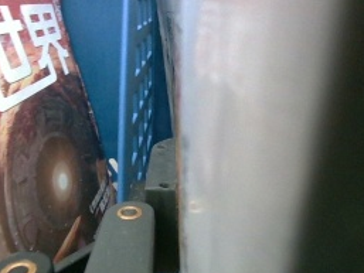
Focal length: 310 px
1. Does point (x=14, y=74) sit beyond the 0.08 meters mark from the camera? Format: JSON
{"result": true}
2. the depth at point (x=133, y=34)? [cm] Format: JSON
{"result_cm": 12.4}
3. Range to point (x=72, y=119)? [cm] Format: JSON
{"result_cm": 18.7}
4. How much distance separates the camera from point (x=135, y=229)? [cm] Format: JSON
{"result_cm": 7.0}
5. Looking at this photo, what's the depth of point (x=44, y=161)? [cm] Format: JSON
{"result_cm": 15.1}
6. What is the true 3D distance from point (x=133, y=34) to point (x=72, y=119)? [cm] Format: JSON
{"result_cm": 8.4}
